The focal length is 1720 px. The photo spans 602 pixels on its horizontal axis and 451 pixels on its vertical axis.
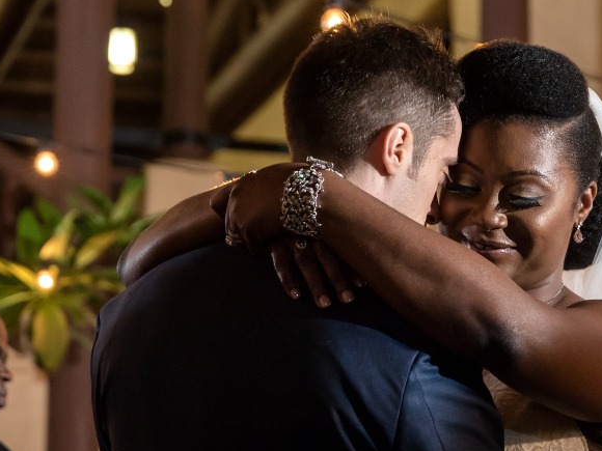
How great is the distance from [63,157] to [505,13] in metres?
2.59

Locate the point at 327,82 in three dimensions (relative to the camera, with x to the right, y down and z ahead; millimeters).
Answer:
(33, -176, 2120)

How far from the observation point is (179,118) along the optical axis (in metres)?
12.2

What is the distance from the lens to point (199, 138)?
11193 millimetres

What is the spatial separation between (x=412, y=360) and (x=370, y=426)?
90 millimetres

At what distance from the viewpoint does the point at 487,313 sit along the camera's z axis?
1919 mm

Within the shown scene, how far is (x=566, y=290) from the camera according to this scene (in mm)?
2316

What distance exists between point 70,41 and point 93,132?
500mm

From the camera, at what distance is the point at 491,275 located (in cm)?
194

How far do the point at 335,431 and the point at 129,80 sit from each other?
16.8 meters

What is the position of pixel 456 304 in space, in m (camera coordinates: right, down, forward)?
(0.17, 0.09, 1.92)

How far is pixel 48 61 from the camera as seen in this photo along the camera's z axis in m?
18.9

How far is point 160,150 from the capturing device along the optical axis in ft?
38.8

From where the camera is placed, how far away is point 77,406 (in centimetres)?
918

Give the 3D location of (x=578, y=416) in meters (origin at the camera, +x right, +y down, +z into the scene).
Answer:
(0.33, 0.23, 2.04)

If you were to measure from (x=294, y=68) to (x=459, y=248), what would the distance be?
14.7 inches

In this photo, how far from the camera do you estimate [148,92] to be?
18542 millimetres

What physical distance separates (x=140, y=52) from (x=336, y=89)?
624 inches
